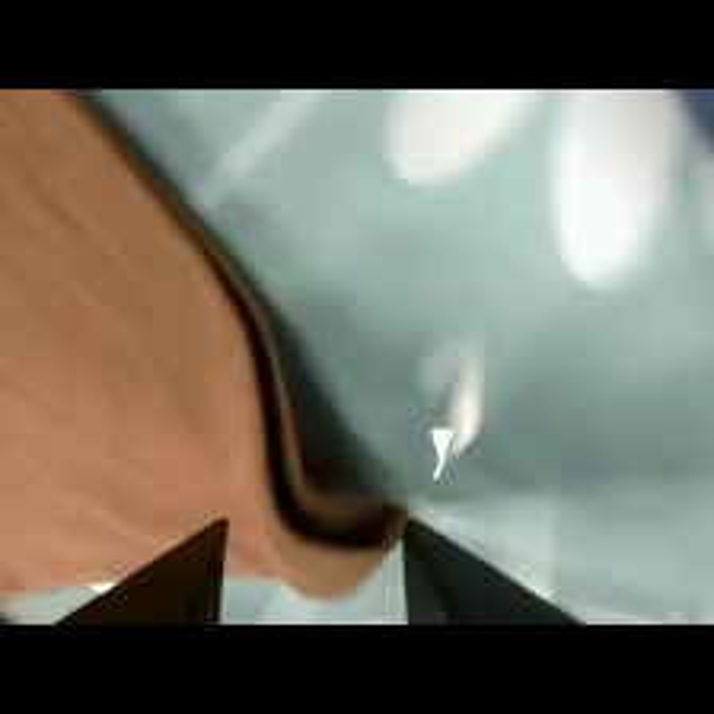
The camera sees point 196,537 at a depth of 17.5 cm.
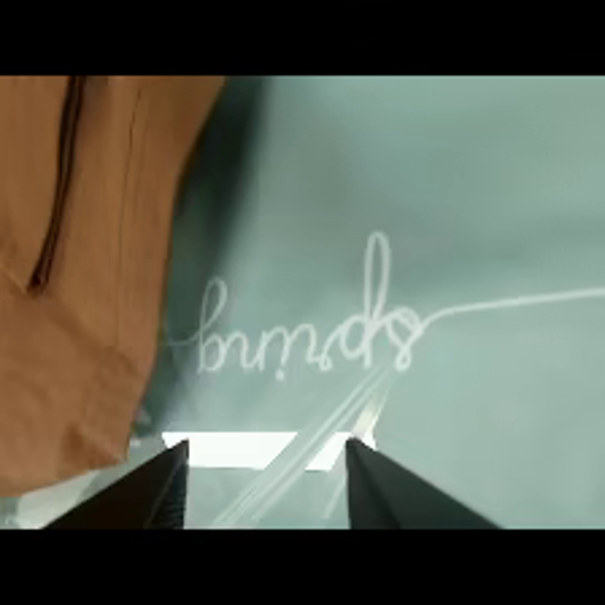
The camera sees point 311,136 at a depth of 18.6 cm.
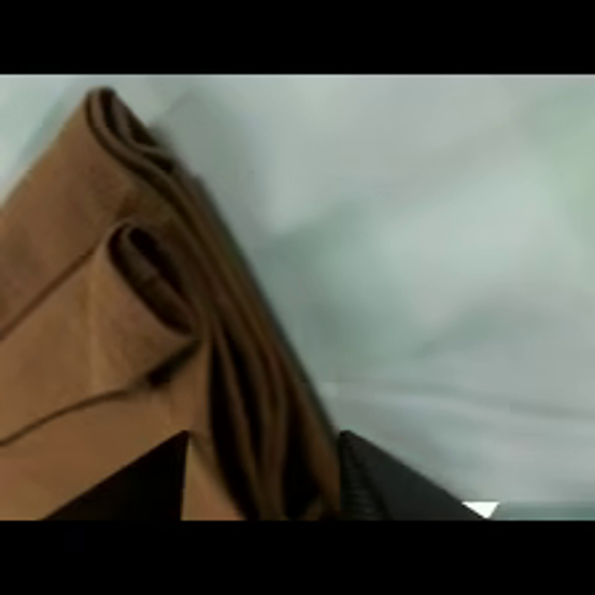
The camera sees point 450,301 at a depth of 13.7 cm.
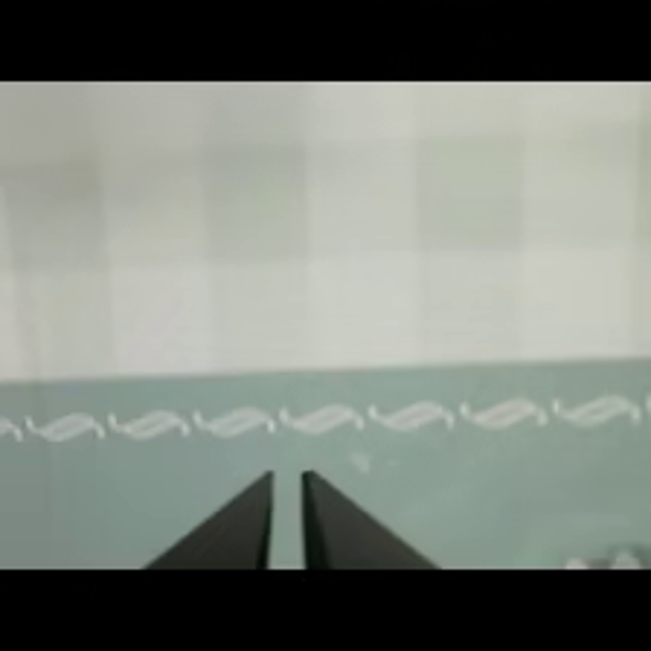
The camera sees point 632,294 at a depth of 25.4 cm.
